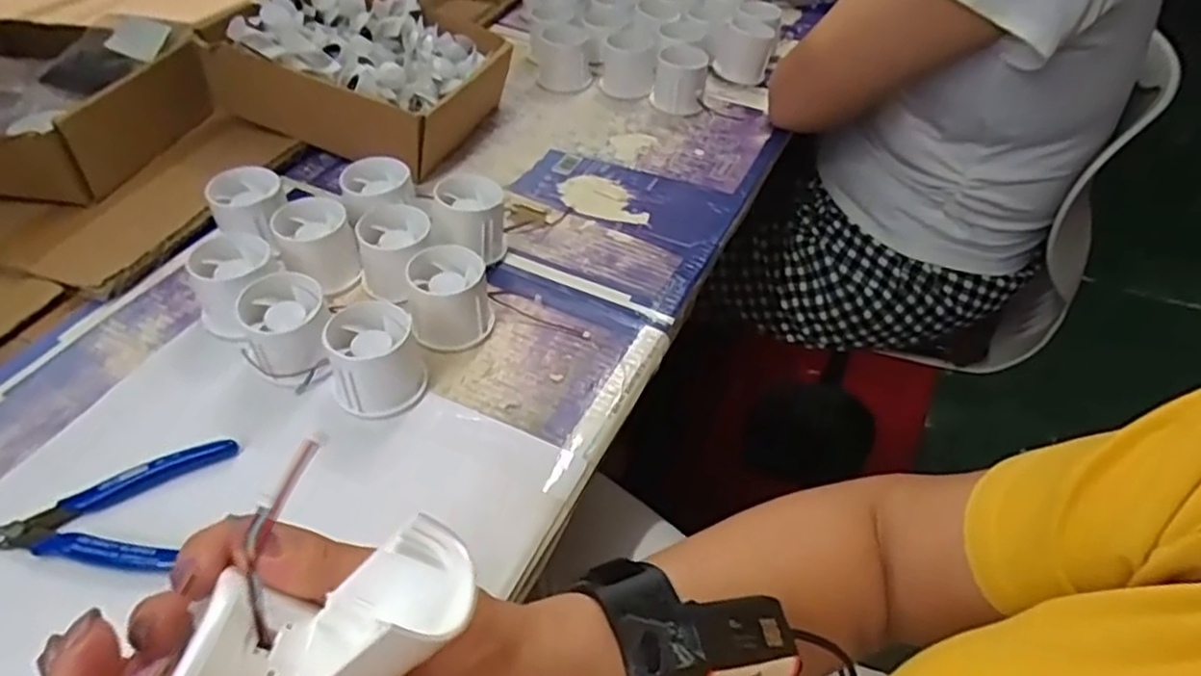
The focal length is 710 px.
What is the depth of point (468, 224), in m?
0.516
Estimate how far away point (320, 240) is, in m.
0.495
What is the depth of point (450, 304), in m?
0.458
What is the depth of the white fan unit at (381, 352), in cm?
44.4
